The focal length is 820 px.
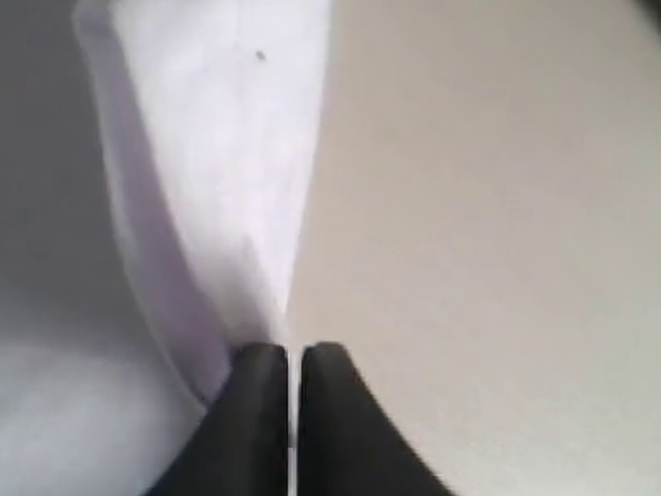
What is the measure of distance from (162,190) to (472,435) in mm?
78

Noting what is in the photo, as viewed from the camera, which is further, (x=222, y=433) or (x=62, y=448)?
(x=62, y=448)

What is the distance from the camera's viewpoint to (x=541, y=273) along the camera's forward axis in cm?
16.5

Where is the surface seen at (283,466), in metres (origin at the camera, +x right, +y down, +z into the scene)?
(-0.005, 0.025, 0.098)

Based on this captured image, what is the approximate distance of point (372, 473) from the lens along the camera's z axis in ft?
0.277

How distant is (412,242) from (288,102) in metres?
0.036

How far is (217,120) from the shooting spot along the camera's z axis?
0.124 m

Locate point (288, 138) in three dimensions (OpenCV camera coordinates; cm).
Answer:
(-0.7, -1.8, 13.3)

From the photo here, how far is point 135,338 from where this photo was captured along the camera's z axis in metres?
0.128

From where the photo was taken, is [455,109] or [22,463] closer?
[22,463]

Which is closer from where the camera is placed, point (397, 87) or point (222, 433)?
point (222, 433)

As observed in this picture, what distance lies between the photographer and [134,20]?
0.115m

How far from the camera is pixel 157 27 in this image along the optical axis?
11.7 centimetres

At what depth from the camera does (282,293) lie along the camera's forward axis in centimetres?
13.6

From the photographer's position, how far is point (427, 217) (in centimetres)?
15.1

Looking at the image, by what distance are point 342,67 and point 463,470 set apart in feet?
0.258

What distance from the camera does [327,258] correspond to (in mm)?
142

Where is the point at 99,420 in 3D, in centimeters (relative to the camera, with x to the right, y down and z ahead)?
(-3.5, 2.6, 12.6)

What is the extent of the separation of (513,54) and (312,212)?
5.2 centimetres

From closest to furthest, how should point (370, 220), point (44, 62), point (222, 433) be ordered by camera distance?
point (222, 433)
point (44, 62)
point (370, 220)

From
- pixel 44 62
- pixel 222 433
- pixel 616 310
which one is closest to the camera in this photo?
pixel 222 433

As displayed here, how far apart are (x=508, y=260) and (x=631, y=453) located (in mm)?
53

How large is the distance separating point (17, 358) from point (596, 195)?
115 mm
